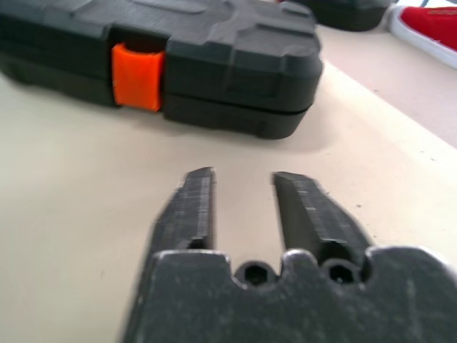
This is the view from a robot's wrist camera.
Question: Jaw opening for the latch located at (135,76)? Tell me briefly.
Answer: The latch located at (135,76): about 1.2 inches.

